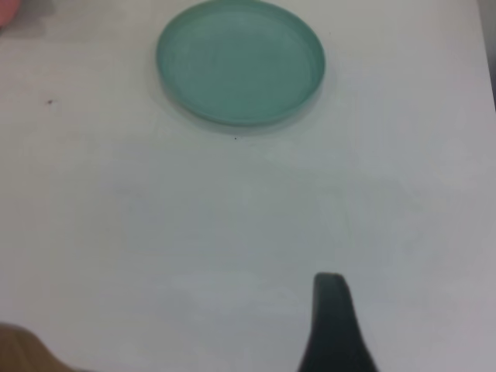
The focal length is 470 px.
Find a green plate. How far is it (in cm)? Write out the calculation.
Position in the image: (242, 62)
Endpoints: (157, 62), (325, 62)
Size in the image = 325 − 157 = 168 px
Real size ≈ 20.2 cm
Distance = focal length × real size / size in the image = 470 × 20.2 / 168 = 56.5 cm
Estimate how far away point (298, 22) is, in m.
0.61
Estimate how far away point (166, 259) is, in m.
0.45
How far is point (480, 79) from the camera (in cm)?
60.4
